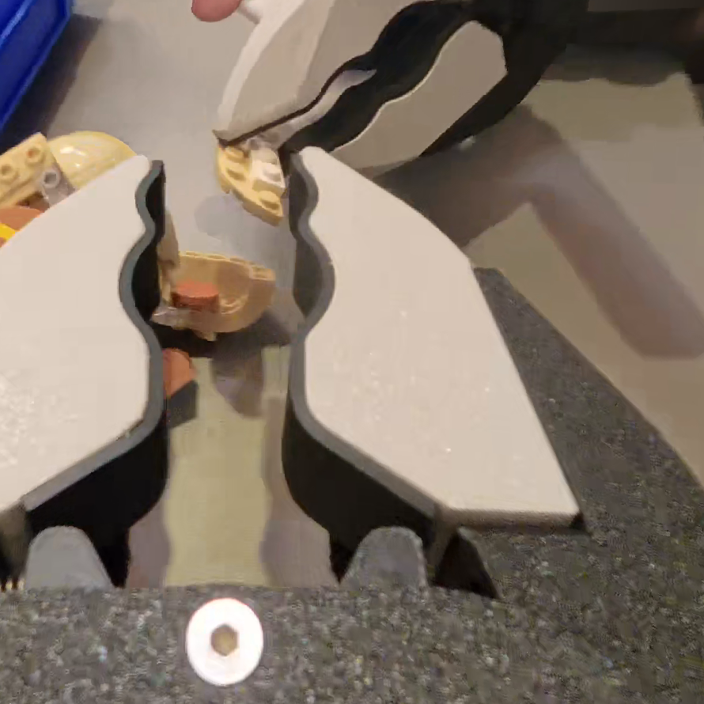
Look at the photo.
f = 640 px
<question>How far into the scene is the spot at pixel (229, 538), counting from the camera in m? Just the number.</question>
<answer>0.188</answer>
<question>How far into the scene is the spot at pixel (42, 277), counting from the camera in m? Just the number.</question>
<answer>0.086</answer>
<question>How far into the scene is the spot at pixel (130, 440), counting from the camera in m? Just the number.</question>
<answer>0.070</answer>
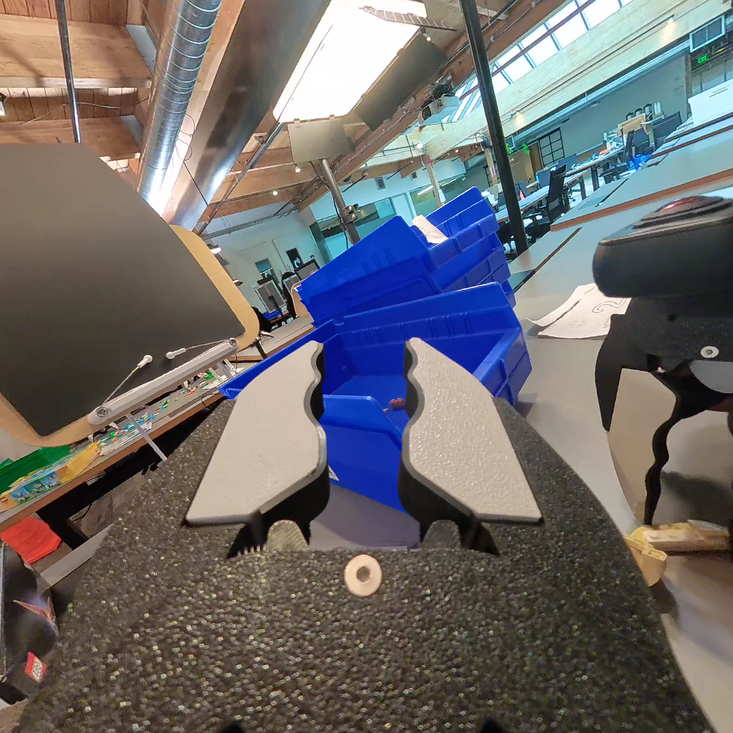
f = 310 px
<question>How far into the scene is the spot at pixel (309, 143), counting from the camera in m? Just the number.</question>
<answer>0.701</answer>
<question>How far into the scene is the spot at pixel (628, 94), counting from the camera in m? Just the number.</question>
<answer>4.886</answer>
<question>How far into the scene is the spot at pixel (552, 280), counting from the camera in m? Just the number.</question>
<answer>0.838</answer>
